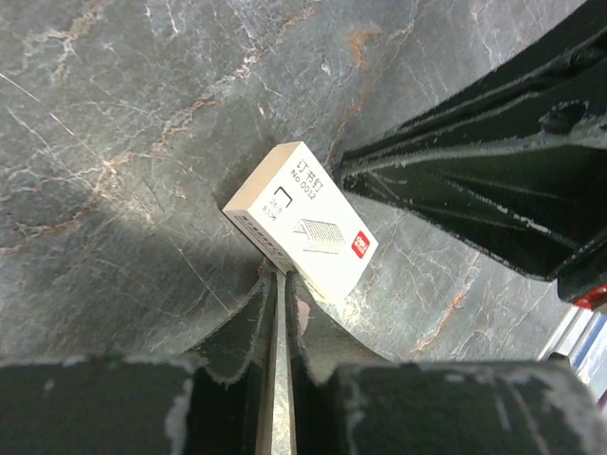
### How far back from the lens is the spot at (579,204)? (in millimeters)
Close to 125 mm.

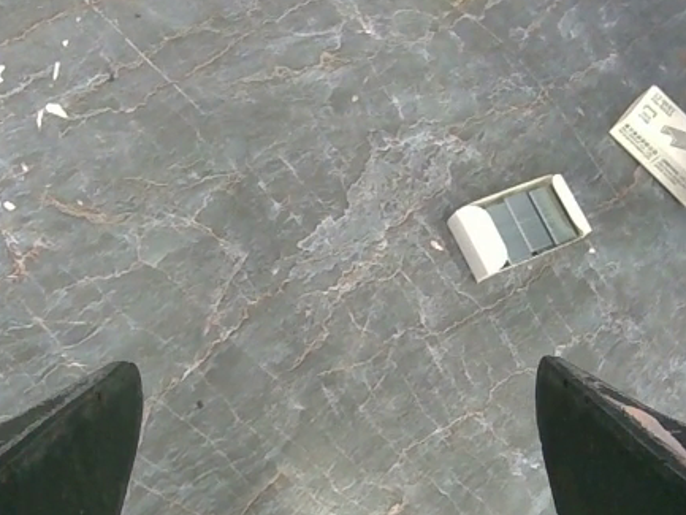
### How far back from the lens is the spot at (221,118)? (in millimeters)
Close to 279 mm.

